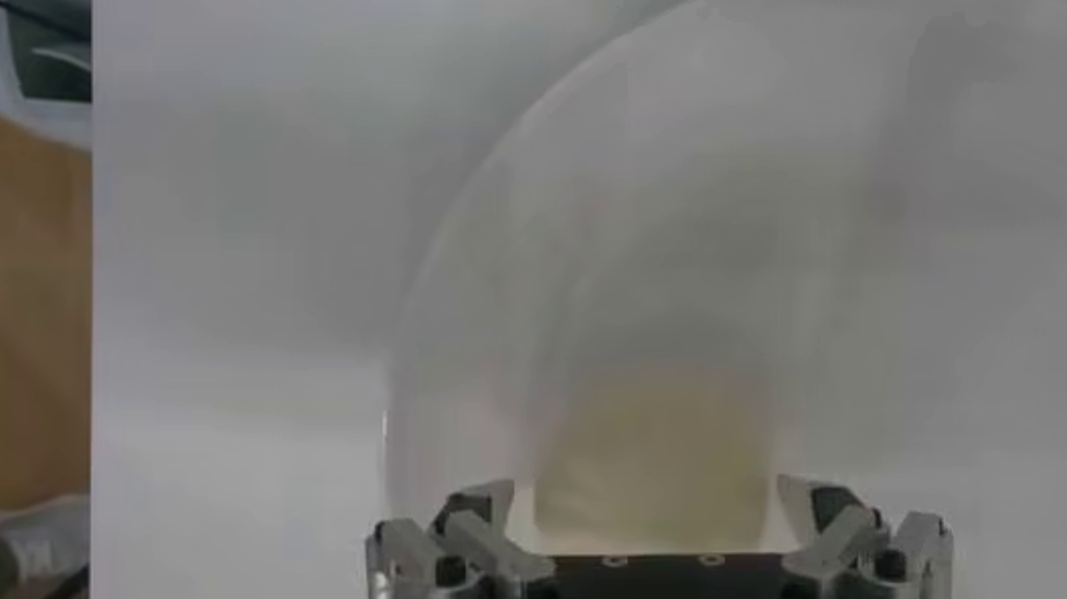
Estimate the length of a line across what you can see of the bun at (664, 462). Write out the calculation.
Physical span: about 8.4 cm
Edge pixels: (543, 462), (768, 462)
Span in pixels = 768 - 543 = 225 px
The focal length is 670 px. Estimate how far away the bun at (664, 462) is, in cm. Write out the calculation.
Distance from the camera = focal length * physical span / span in pixels = 670 * 8.4 / 225 = 25.0 cm
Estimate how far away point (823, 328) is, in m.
0.230
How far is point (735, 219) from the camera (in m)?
0.222
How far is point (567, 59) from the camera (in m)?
0.224
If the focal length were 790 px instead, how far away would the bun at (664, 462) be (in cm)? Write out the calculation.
Distance from the camera = focal length * physical span / span in pixels = 790 * 8.4 / 225 = 29.5 cm
